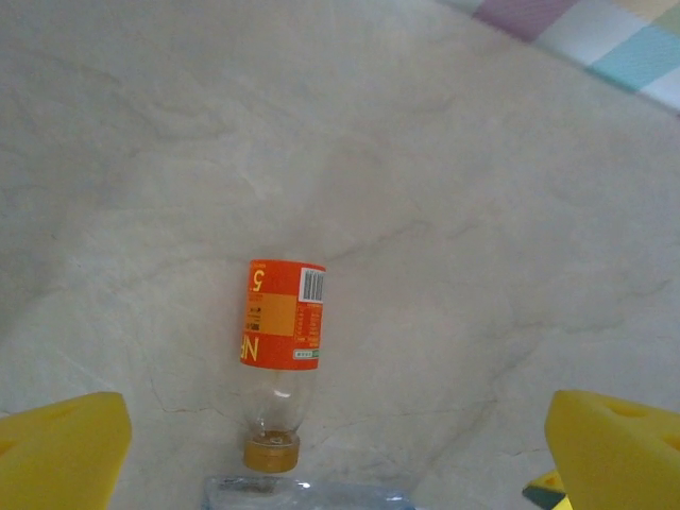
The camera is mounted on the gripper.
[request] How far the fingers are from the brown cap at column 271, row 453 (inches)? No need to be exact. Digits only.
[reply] 9
